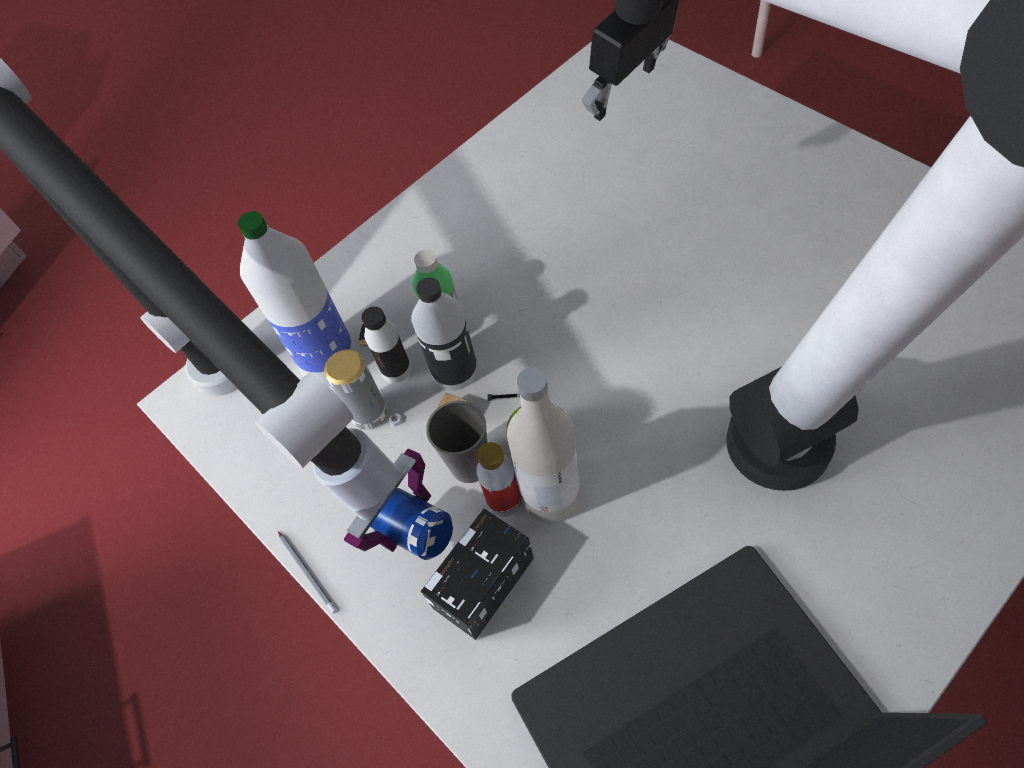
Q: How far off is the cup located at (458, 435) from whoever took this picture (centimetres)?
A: 109.1 centimetres.
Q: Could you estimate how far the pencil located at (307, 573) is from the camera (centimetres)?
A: 105.2 centimetres.
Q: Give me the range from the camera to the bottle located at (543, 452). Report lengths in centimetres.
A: 88.9 centimetres.
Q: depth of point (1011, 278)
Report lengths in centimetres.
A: 117.0 centimetres.
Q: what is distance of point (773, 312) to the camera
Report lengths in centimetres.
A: 118.4 centimetres.
